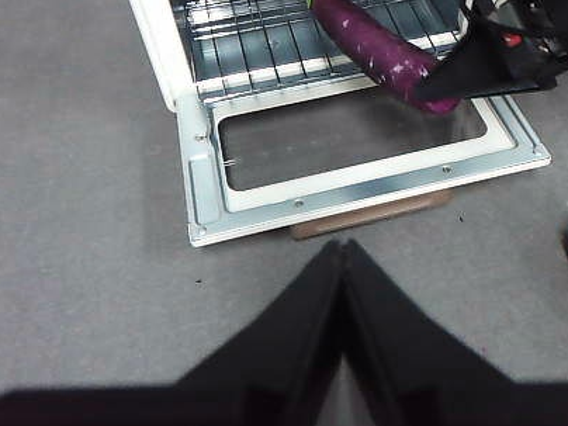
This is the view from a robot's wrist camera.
What direction, left or right, puts the gripper in line with the eggplant at pixel (373,48)?
Answer: right
Work out how far the eggplant at pixel (373,48) is from the camera's viewpoint. Answer in millimetres.
Answer: 507 millimetres
